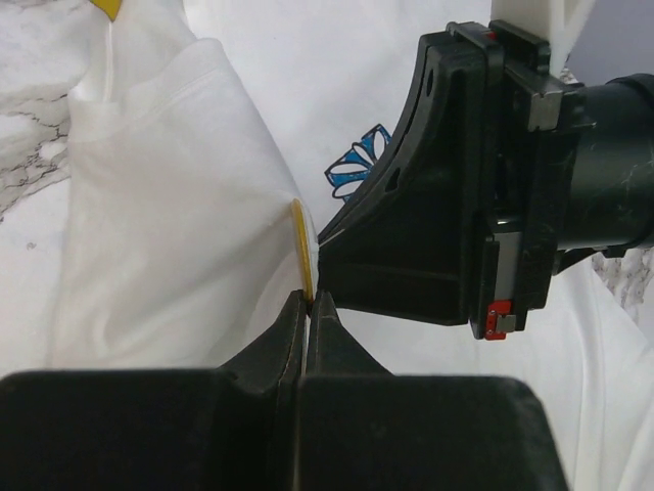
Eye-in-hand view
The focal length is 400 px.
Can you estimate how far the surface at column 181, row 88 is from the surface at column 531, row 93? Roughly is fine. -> 17 centimetres
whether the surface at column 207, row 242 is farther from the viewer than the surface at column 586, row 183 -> Yep
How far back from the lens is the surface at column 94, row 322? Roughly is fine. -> 21 centimetres
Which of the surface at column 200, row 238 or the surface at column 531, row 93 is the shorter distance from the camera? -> The surface at column 531, row 93
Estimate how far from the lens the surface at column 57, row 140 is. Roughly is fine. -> 24 centimetres
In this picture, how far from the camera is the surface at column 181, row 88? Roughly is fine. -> 20 centimetres
